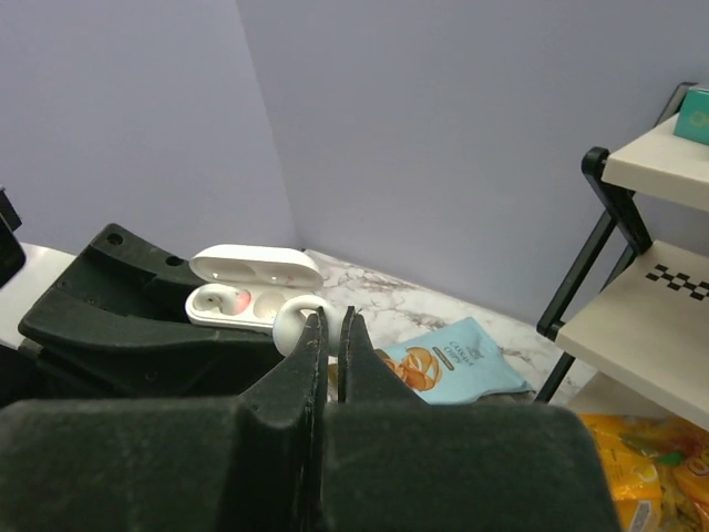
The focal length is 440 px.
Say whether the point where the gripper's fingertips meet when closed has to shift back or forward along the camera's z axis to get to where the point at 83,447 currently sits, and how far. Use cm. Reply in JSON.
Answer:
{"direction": "back", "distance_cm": 11.7}

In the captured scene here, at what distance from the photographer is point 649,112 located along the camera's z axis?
514 mm

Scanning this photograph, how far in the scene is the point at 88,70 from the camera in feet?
2.087

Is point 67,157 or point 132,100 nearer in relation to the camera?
point 67,157

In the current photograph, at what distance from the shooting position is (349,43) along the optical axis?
2.341ft

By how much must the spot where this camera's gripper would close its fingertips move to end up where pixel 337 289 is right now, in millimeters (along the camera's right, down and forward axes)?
(-38, 27, 798)

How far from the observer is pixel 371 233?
36.74 inches

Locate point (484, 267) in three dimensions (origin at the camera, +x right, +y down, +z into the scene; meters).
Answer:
(0.234, -0.001, 0.799)

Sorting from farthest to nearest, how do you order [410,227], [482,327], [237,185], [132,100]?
[237,185]
[410,227]
[482,327]
[132,100]

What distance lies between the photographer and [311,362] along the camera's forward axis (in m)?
0.100

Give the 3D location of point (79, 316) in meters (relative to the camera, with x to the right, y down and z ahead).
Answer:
(-0.128, 0.022, 0.199)

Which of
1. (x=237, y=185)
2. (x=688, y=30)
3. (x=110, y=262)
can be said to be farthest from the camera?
(x=237, y=185)

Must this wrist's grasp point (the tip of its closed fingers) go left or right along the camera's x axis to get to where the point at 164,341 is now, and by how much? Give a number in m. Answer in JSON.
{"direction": "left", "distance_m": 0.082}

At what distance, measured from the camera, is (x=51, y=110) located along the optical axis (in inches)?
24.20

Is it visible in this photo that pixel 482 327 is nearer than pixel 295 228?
Yes

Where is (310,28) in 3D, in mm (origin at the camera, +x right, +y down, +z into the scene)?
(-80, -412, 741)

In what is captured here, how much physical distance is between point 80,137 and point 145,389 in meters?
0.600

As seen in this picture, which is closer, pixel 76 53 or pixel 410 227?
pixel 76 53

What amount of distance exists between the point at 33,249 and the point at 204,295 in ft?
0.335

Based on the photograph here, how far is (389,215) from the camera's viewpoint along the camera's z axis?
0.874m

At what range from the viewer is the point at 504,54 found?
57.9 centimetres

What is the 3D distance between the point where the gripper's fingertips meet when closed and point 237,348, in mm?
72

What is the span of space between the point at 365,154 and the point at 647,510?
66.7 cm

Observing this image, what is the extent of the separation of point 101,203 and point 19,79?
19.8cm

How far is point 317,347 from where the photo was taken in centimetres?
11.2

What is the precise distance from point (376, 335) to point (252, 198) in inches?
16.02

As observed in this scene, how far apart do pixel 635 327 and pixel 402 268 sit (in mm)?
516
